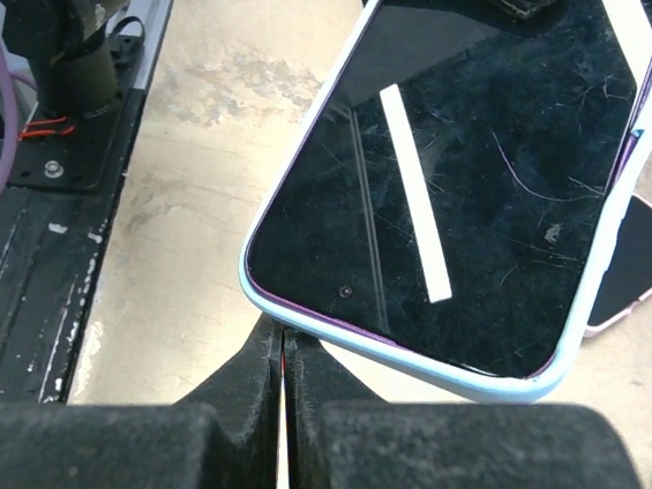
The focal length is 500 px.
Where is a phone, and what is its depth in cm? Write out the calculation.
Location: (427, 249)
Opposite edges: (317, 101), (619, 222)
Size in pixels = √((619 − 317)² + (222 − 101)²) = 325 px
Physical size ≈ 7.5 cm
Distance = focal length × physical size ÷ size in pixels = 500 × 7.5 ÷ 325 = 11.5 cm
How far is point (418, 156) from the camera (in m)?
0.117
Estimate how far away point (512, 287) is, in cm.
10.0
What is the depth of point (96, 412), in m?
0.035
